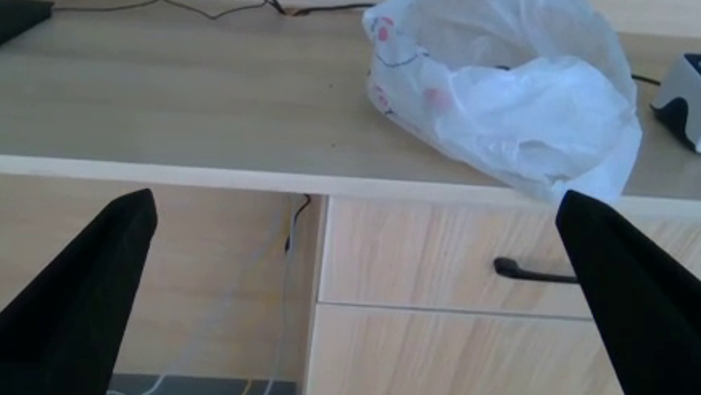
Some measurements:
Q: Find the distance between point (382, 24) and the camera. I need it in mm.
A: Approximately 464 mm.
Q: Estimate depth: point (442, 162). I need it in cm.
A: Approximately 48.1 cm.
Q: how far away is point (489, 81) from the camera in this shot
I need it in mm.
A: Approximately 401 mm.
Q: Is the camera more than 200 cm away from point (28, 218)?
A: No.
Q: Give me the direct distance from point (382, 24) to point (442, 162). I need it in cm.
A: Approximately 12.8 cm.
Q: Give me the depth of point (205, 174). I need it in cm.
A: Approximately 43.4 cm.
